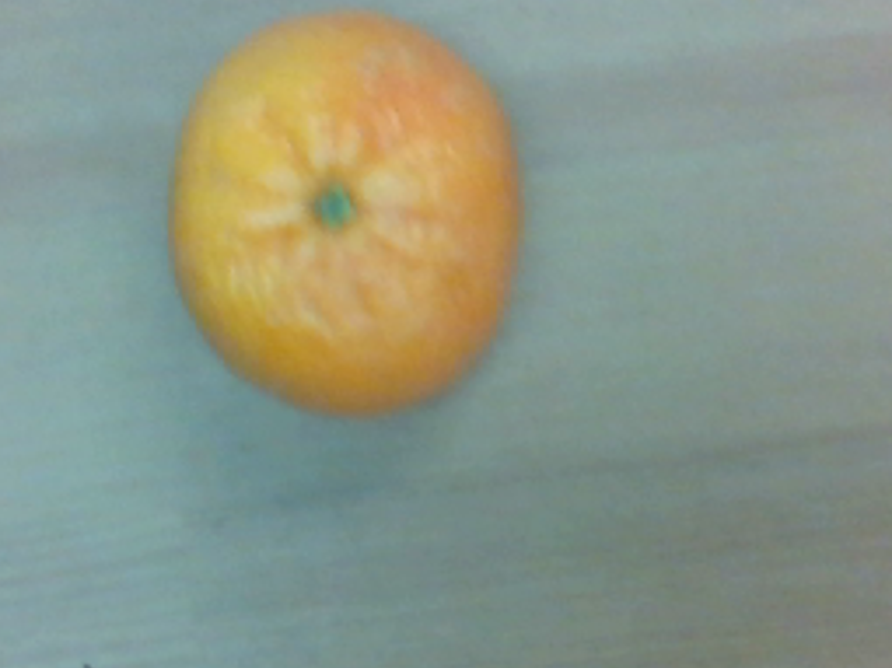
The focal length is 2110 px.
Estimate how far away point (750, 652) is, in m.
0.307
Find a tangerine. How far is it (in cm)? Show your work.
Pixel: (348, 208)
Endpoints: (346, 12), (346, 414)
Apparent size = 414 - 12 = 402 px
Physical size ~ 5.4 cm
Depth = focal length * physical size / apparent size = 2110 * 5.4 / 402 = 28.3 cm
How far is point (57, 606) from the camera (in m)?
0.310
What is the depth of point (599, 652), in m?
0.307
